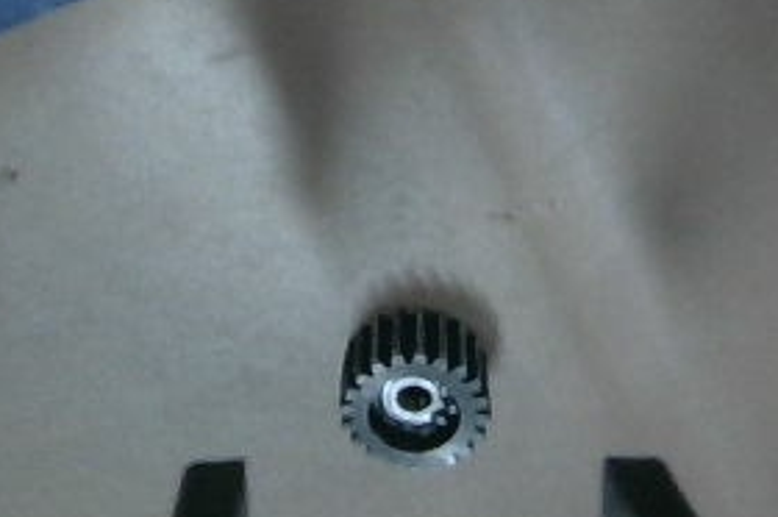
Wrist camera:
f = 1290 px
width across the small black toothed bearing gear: 21 mm
